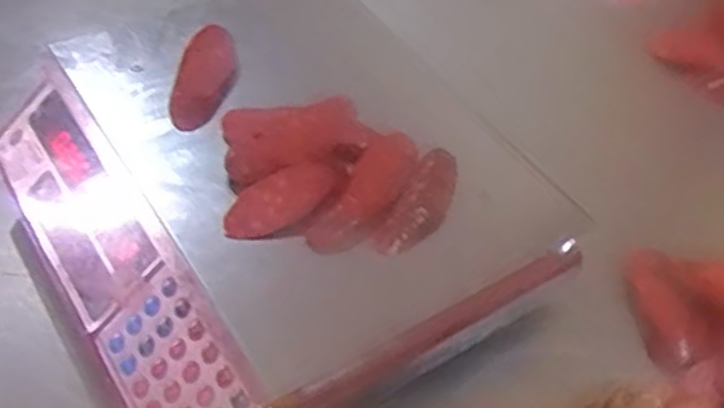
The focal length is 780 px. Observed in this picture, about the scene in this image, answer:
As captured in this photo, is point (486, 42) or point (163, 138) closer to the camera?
point (163, 138)

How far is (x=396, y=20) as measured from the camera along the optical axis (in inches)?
41.13

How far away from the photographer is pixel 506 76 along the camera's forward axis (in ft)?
3.58

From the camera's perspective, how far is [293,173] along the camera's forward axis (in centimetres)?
51.6

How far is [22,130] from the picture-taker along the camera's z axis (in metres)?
0.63

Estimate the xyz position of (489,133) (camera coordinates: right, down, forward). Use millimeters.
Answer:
(182, -101, 1127)

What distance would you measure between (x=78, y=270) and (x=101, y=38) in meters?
0.19

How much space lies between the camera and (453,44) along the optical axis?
3.487ft

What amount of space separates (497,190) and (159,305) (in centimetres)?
70.3

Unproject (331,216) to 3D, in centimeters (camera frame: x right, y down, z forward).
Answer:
(-2.0, 0.8, 51.7)

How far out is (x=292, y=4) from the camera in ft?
2.27

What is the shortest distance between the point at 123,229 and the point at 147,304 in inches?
2.42

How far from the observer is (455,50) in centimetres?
106.5

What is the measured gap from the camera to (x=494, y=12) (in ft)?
3.43

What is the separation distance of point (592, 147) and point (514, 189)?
0.396ft

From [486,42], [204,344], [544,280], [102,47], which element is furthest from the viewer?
[486,42]

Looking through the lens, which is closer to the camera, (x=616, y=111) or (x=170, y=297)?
(x=170, y=297)

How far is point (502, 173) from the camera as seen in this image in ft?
3.67

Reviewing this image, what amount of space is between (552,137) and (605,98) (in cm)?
9.4

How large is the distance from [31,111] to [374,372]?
347mm

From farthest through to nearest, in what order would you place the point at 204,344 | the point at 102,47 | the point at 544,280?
the point at 102,47
the point at 544,280
the point at 204,344

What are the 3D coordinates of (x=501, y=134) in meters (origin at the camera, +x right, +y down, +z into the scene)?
(0.199, -0.099, 1.128)
